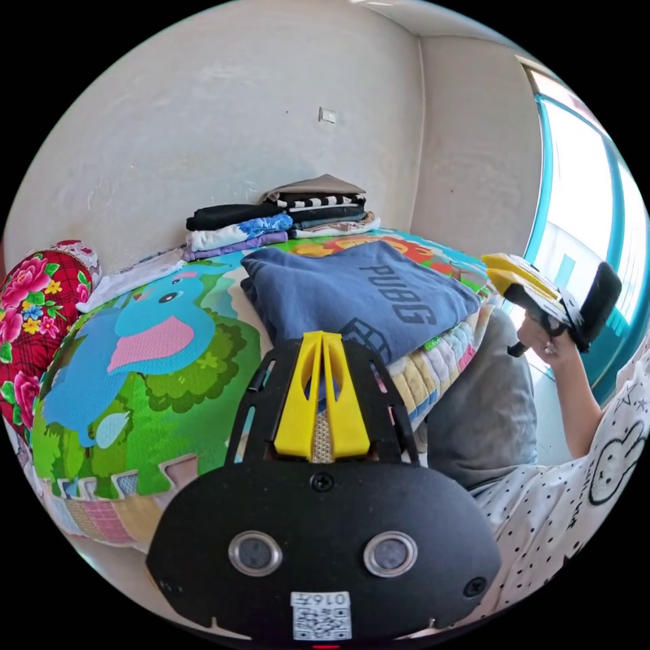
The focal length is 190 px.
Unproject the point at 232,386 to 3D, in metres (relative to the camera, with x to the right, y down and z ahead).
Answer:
(-0.117, 0.069, 0.215)

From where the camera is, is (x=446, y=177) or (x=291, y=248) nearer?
(x=291, y=248)

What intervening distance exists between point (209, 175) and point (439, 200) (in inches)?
79.14

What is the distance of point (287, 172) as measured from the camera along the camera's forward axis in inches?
36.20

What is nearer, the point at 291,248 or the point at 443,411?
the point at 443,411

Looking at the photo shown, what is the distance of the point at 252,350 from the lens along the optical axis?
0.261 meters

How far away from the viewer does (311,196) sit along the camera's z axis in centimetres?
76.1

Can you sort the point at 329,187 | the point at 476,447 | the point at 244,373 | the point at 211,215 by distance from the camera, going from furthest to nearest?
the point at 329,187 > the point at 211,215 > the point at 476,447 > the point at 244,373

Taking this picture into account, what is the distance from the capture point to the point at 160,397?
7.21 inches

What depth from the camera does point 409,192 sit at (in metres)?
1.574

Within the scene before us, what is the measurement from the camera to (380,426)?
0.219 ft

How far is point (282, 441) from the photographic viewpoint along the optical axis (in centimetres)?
6.2

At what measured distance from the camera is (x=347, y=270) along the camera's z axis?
0.393 m

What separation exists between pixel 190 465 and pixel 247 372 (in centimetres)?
13.3

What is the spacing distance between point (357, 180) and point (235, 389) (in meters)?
1.628

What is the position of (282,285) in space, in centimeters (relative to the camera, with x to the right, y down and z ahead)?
(-6.4, -6.7, 27.2)

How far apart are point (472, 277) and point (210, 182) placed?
4.220 feet

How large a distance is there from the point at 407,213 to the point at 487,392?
6.823 feet

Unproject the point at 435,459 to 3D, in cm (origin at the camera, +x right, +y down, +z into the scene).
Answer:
(29.3, 34.4, 39.0)

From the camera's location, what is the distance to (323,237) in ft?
2.786

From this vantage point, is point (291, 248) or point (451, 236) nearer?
point (291, 248)

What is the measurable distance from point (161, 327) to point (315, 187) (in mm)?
888

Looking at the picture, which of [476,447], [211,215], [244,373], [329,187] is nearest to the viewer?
[244,373]
